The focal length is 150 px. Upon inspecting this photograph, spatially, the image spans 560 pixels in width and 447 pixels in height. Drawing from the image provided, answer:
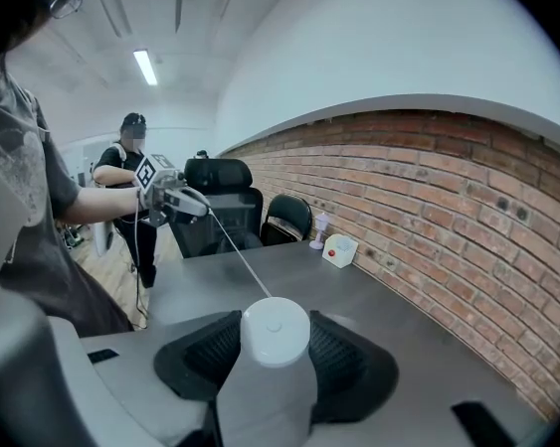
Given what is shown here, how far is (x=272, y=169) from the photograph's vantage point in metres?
1.30

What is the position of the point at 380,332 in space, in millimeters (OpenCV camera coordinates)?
(293, 307, 323)

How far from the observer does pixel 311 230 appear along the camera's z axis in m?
0.92

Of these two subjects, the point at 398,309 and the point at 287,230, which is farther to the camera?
the point at 287,230

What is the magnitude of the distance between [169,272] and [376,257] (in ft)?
2.72

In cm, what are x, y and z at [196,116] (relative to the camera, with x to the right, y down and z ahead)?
(-196.9, -260.7, 293.7)

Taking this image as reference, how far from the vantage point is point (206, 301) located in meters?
0.38

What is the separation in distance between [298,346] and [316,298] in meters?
0.41

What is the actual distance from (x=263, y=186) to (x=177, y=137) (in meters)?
3.23

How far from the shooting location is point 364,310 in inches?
15.89

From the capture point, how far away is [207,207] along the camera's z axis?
0.31 meters

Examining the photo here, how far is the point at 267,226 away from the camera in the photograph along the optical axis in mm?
1192

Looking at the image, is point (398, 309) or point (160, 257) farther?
point (160, 257)

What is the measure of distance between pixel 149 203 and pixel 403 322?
0.78 meters

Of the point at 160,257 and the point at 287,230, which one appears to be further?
the point at 160,257

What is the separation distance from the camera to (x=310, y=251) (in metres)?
0.74

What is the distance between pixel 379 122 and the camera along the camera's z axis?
0.51 m

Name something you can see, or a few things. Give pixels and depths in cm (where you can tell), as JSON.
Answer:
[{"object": "brick wall", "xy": [436, 198]}, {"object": "white tape measure", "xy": [274, 329], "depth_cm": 8.7}]
